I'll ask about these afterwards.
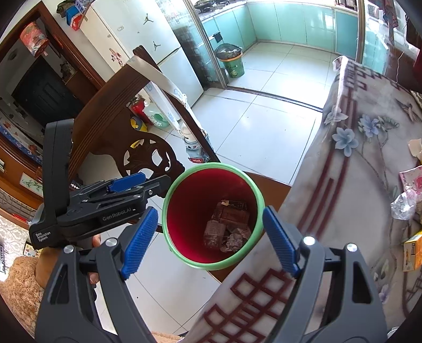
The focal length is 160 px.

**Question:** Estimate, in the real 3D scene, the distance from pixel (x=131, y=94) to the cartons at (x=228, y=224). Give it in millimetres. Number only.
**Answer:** 457

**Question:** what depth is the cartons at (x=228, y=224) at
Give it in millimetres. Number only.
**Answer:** 486

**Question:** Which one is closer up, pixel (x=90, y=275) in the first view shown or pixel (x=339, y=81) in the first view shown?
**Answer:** pixel (x=90, y=275) in the first view shown

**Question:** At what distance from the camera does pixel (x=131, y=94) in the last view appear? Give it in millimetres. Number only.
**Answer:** 341

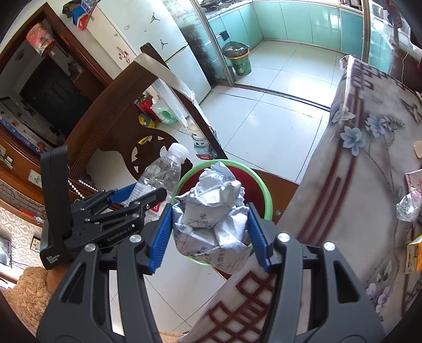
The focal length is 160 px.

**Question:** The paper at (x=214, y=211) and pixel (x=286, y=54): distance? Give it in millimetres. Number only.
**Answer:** 2306

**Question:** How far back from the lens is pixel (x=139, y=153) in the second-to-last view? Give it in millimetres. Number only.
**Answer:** 419

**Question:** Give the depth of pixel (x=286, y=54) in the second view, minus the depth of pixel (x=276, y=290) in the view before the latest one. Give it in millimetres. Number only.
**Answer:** 1404

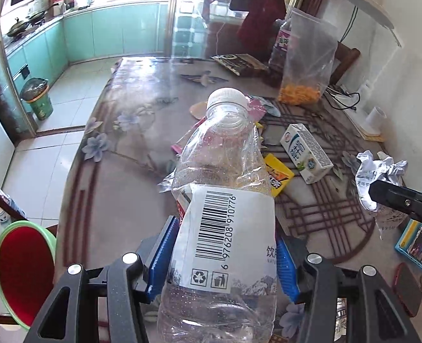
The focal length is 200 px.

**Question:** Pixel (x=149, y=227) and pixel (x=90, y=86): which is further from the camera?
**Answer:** pixel (x=90, y=86)

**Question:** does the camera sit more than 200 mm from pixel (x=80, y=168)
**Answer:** yes

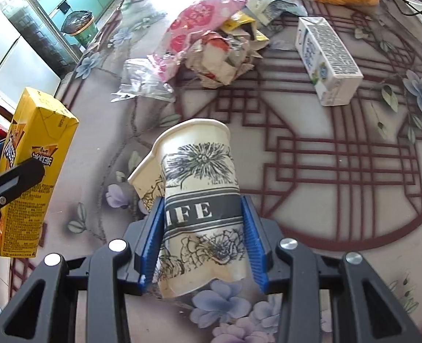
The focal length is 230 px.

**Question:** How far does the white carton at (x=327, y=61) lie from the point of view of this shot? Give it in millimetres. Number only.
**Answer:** 189

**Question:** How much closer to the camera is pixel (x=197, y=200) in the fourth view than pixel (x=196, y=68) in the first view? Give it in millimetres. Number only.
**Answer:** 1460

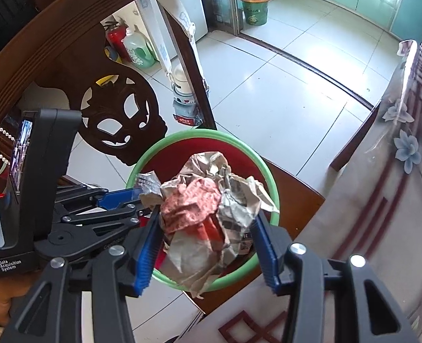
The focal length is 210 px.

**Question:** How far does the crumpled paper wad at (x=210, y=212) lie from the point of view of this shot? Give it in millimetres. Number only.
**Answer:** 103

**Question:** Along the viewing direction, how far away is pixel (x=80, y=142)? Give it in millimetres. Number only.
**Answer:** 1265

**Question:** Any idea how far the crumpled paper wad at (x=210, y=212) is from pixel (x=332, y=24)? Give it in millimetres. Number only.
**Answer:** 2151

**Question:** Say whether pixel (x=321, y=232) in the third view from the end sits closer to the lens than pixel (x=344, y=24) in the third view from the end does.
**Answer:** yes

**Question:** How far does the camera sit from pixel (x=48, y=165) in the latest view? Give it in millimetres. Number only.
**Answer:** 90

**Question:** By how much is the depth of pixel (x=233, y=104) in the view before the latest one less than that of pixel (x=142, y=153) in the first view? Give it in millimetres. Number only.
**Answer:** 173

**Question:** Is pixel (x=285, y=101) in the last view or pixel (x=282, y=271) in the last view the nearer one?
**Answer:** pixel (x=282, y=271) in the last view

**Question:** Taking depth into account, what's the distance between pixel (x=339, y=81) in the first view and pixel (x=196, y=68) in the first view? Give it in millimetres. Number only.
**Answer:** 1633

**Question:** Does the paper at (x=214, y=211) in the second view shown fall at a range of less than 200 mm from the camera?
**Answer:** yes

